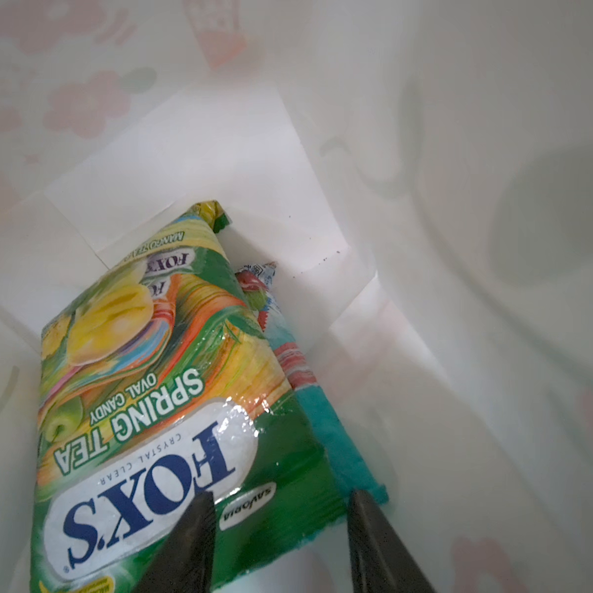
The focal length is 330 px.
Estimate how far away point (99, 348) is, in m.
0.160
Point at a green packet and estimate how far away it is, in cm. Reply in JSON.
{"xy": [173, 414], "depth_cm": 13.2}
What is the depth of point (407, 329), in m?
0.181
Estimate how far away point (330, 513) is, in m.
0.106
